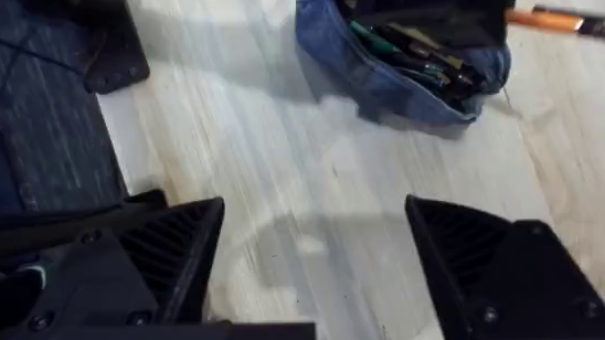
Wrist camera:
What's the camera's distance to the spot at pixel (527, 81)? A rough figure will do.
Approx. 450 millimetres
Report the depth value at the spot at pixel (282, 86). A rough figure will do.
Approx. 471 millimetres
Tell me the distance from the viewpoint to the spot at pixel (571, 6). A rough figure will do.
Approx. 448 millimetres
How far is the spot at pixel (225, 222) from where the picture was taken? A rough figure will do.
Approx. 472 millimetres
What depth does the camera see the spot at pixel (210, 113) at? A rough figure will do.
Approx. 477 millimetres
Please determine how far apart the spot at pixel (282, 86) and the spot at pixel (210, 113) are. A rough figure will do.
Approx. 90 millimetres
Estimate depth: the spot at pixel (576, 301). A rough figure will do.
Approx. 108 millimetres
